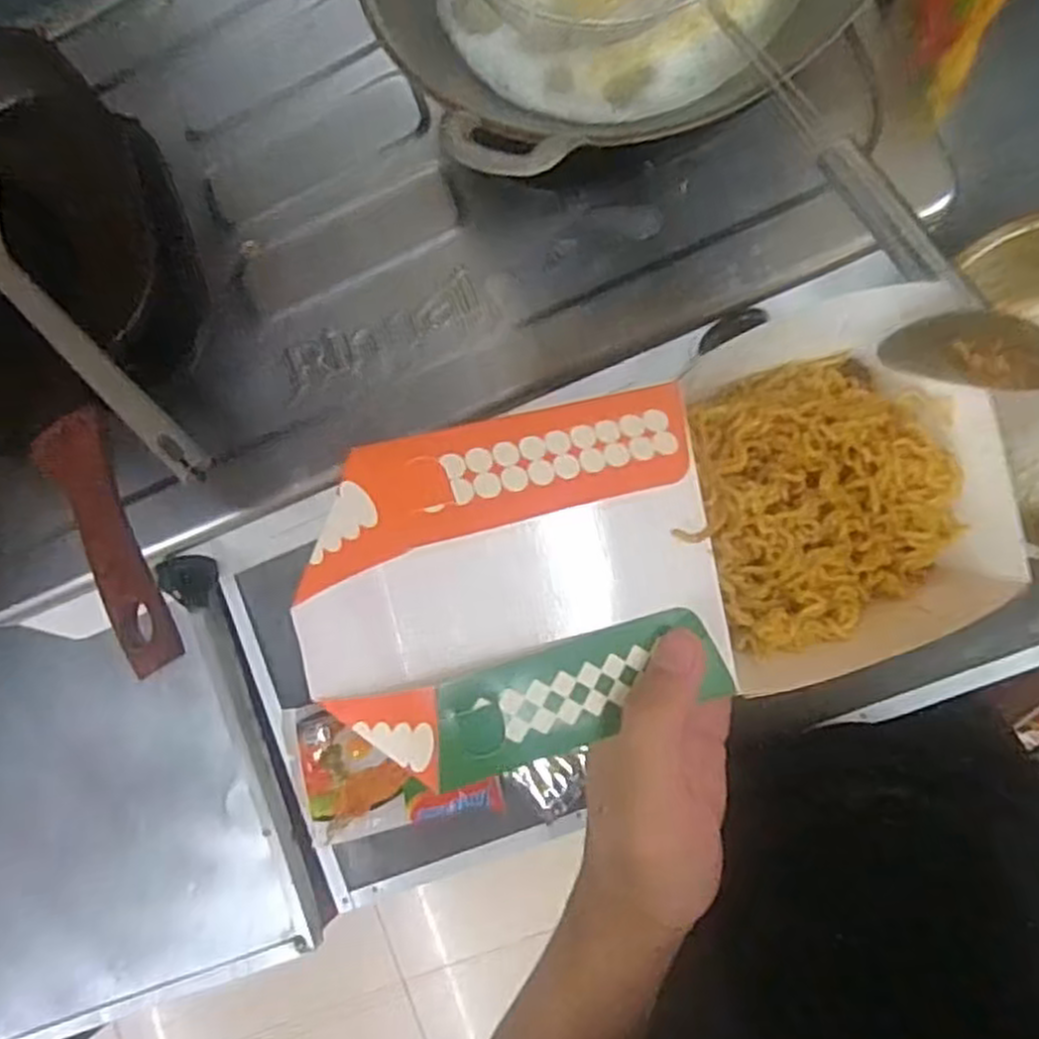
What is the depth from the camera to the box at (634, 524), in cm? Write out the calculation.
Edge pixels: (299, 654), (1000, 431)
Real size across the line of sight ≈ 24.2 cm
Size in pixels = sqrt((1000 - 299)^2 + (654 - 431)^2) = 736 px
Focal length ≈ 790 px
Depth = focal length * real size / size in pixels = 790 * 24.2 / 736 = 26.0 cm
